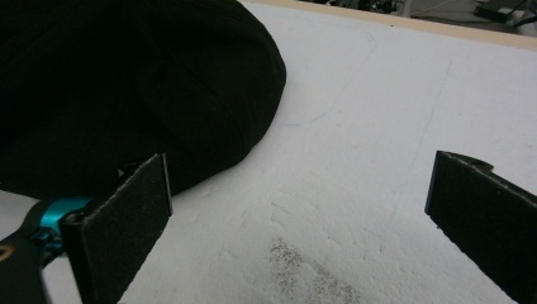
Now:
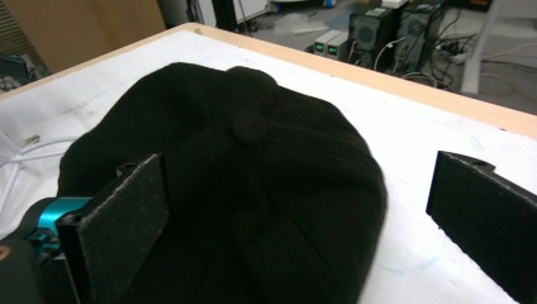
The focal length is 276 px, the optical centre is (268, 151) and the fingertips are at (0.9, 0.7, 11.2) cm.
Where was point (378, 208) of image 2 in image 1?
[267, 62]
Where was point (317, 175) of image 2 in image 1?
[207, 31]
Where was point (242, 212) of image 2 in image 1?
[140, 64]
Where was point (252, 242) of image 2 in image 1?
[151, 86]
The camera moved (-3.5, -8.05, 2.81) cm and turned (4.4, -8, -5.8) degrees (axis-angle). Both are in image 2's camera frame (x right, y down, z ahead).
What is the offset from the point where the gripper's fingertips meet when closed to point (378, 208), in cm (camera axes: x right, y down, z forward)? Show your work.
Same point in image 1: (267, 62)
Lens distortion: small
Corrected for the turn = (267, 62) rotated by (-4.4, 8, 5.8) degrees = (313, 86)
Parallax in y = 86 - 208 = -122 px
Pixels from centre = 86 - 151 = -65 px
Depth = (focal length * move down - pixels from centre * move ahead) / parallax = (276 * (-8.05) - (-65) * 2.81) / (-122) = (-2221.8 - (-182.65)) / (-122) = -2039.15 / (-122) = 16.7 cm
Right of the camera = (x - centre x) * depth / focal length = (378 - 268) * 16.7 / 276 = 6.7 cm
Down from the camera = (y - centre y) * depth / focal length = (208 - 151) * 16.7 / 276 = 3.4 cm
From the fingertips = (right, down, depth) - fingertips = (6.7, 3.4, 16.7) - (0.9, 0.7, 11.2) = (5.8, 2.7, 5.5) cm
If I closed now, would that point be between the fingertips? no
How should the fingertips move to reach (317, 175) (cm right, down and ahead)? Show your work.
Same point in image 1: (207, 31)
Lens distortion: small
Corrected for the turn = (207, 31) rotated by (-4.4, 8, 5.8) degrees = (258, 54)
Parallax in y = 54 - 175 = -121 px
Pixels from centre = 54 - 151 = -97 px
Depth = (focal length * move down - pixels from centre * move ahead) / parallax = (276 * (-8.05) - (-97) * 2.81) / (-121) = (-2221.8 - (-272.57)) / (-121) = -1949.23 / (-121) = 16.1 cm
Right of the camera = (x - centre x) * depth / focal length = (317 - 268) * 16.1 / 276 = 2.9 cm
Down from the camera = (y - centre y) * depth / focal length = (175 - 151) * 16.1 / 276 = 1.4 cm
From the fingertips = (right, down, depth) - fingertips = (2.9, 1.4, 16.1) - (0.9, 0.7, 11.2) = (2.0, 0.7, 4.9) cm
If I closed now, would that point be between the fingertips? no
